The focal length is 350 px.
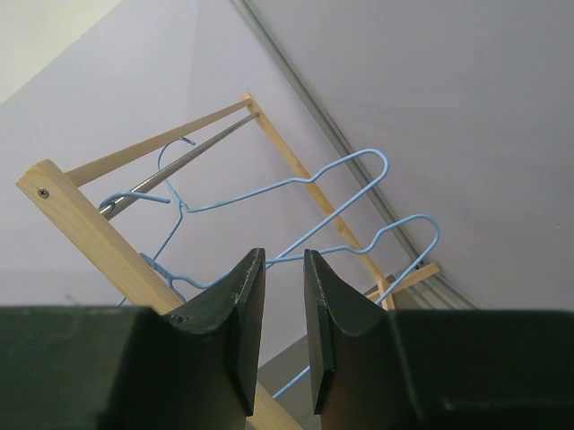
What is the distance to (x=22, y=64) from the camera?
80.8cm

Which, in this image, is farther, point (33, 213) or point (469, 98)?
point (33, 213)

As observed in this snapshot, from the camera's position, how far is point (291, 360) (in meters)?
0.94

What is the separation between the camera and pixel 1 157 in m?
0.82

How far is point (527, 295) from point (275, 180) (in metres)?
0.58

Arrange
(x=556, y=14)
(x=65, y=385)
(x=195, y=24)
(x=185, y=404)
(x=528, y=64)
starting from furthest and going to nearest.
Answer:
(x=195, y=24), (x=528, y=64), (x=556, y=14), (x=185, y=404), (x=65, y=385)

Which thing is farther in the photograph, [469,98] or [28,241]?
[28,241]

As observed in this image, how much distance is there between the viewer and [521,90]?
25.8 cm

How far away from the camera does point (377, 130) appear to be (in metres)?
0.61

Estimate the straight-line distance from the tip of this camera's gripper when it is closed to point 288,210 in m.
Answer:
0.77

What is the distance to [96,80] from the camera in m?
0.80

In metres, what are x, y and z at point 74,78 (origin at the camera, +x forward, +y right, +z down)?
(0.798, -0.490, -0.313)

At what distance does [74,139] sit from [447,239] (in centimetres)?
85.7

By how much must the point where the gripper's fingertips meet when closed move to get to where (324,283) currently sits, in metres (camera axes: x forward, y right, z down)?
(-0.048, 0.013, 0.002)

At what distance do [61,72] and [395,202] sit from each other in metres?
0.83

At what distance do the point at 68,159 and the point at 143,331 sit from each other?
96.2 centimetres

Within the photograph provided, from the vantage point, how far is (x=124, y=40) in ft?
2.58

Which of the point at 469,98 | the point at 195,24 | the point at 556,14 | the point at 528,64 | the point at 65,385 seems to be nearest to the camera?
the point at 65,385

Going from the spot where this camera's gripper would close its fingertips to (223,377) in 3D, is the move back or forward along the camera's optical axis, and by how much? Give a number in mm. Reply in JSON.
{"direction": "back", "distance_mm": 85}

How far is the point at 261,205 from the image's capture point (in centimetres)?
90.6

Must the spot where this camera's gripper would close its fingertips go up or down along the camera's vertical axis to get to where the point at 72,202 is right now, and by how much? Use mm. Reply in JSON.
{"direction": "up", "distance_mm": 26}

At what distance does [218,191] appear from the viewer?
88.6cm

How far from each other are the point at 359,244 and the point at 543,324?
33.39 inches

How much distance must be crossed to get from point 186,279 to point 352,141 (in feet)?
1.80

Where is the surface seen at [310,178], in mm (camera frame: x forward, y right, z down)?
(814, 52, -83)

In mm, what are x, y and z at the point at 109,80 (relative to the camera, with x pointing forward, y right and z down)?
(804, -413, -311)

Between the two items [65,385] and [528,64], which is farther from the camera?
[528,64]
